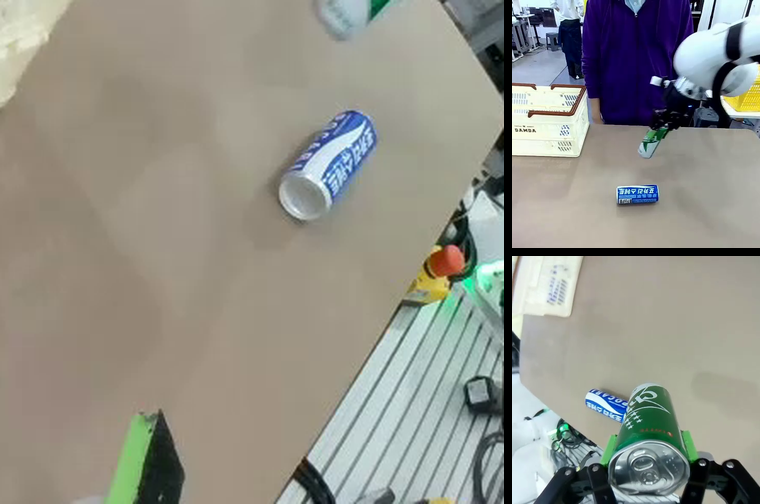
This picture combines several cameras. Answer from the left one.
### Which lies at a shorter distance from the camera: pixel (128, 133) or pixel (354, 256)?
Pixel (128, 133)

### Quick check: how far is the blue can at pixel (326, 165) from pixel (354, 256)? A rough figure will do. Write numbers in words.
One hundred two millimetres

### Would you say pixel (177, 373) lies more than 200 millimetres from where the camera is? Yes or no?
Yes

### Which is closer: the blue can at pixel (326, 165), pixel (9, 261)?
Pixel (9, 261)

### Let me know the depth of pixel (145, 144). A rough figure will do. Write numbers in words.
Four hundred seventy millimetres

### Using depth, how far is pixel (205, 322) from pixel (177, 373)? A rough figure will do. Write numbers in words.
Forty-seven millimetres

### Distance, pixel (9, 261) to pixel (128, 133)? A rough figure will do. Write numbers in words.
One hundred forty-four millimetres

